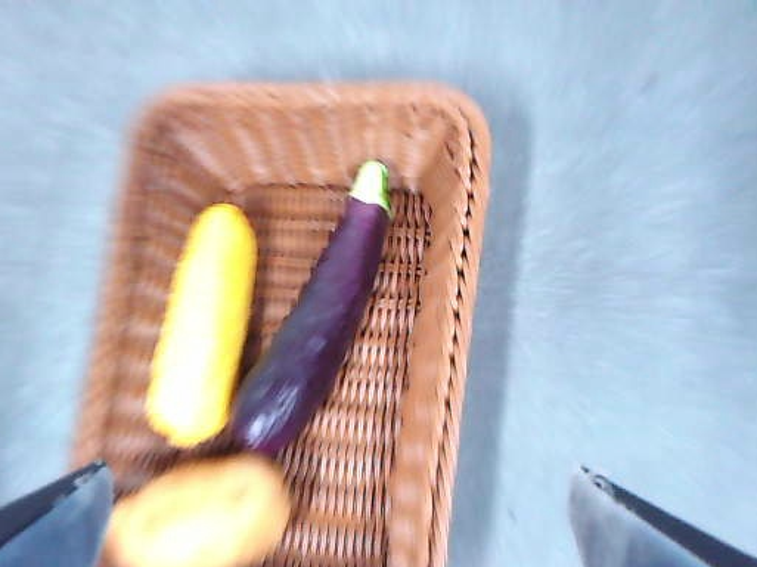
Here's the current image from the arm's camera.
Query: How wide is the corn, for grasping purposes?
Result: About 4.4 centimetres across.
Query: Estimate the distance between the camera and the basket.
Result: Its depth is about 31.1 centimetres.
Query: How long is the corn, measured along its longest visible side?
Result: Probably 13.3 centimetres.
